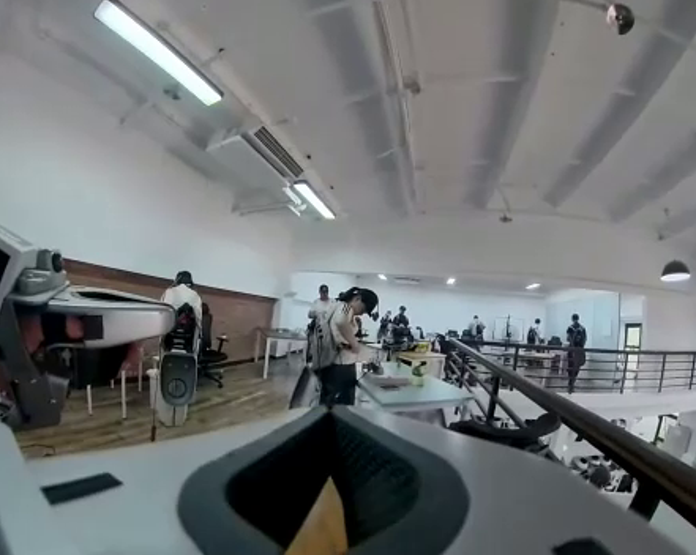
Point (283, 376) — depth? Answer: around 372 centimeters
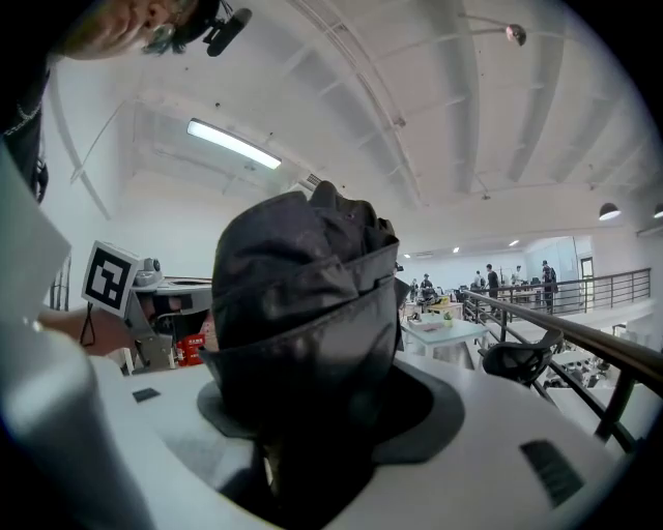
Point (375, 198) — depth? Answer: around 329 centimeters
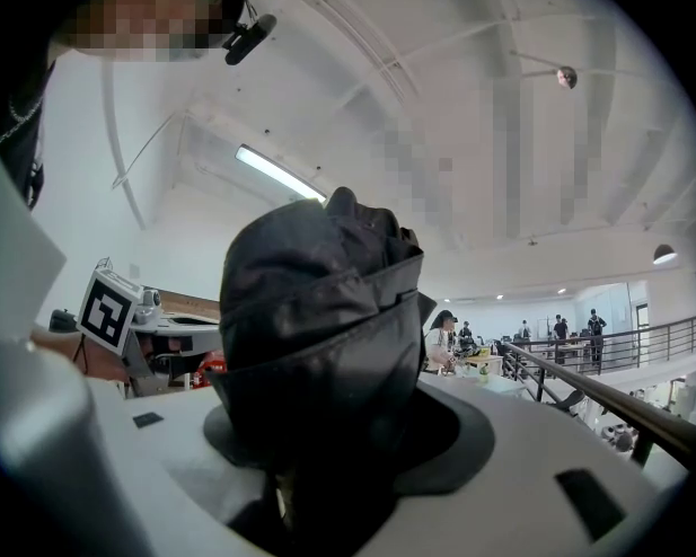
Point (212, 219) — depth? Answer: around 203 centimeters
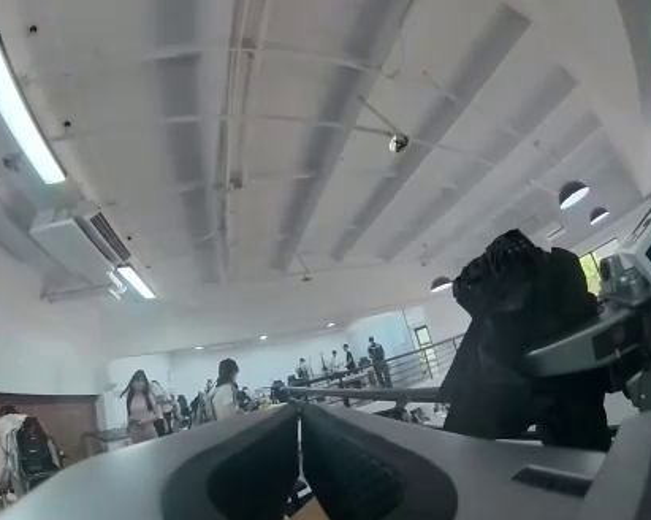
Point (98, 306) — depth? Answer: around 313 centimeters
